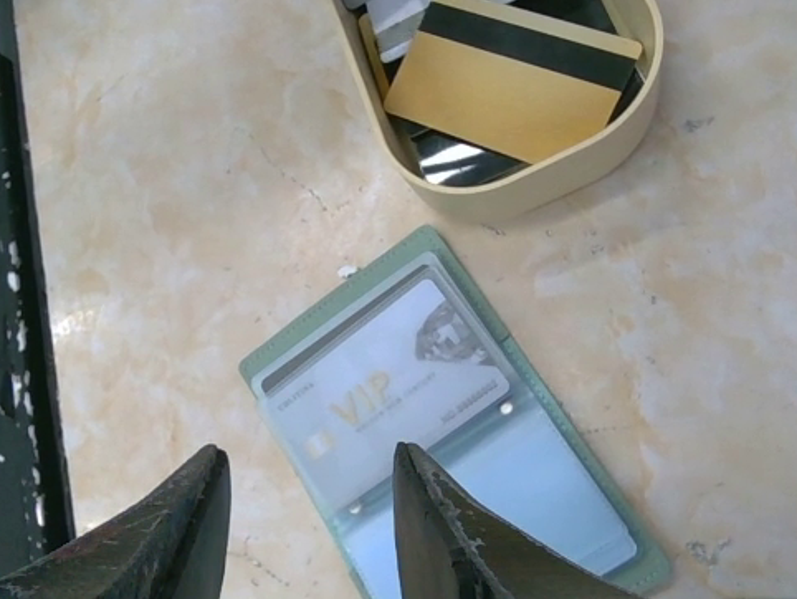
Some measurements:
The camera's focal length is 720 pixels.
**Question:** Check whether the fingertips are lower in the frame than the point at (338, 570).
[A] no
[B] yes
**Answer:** [A]

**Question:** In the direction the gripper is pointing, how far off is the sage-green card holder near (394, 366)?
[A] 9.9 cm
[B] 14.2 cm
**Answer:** [A]

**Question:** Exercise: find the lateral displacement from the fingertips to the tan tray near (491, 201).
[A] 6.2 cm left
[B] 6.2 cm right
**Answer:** [B]

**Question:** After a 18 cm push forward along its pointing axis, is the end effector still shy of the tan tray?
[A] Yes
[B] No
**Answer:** [B]

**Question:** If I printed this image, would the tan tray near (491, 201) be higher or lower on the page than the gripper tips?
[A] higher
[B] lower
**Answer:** [A]

